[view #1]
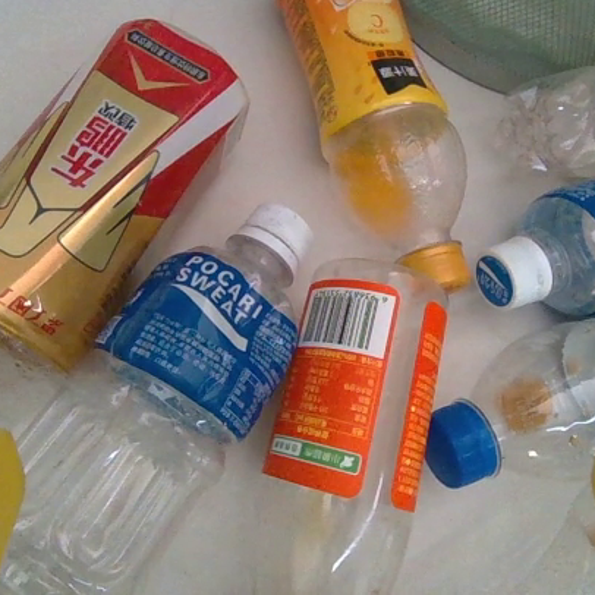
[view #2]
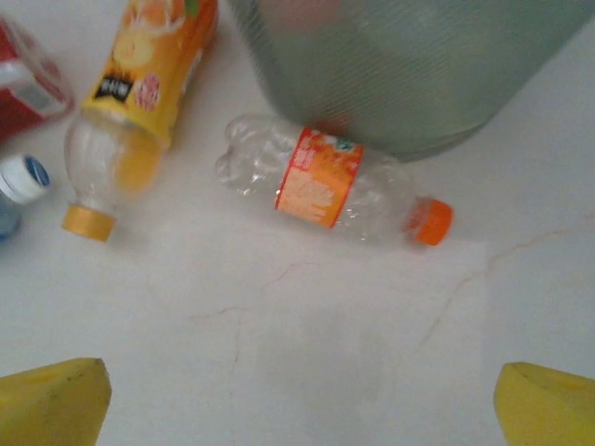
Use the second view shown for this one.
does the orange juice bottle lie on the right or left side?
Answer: left
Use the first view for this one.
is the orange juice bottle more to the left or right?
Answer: right
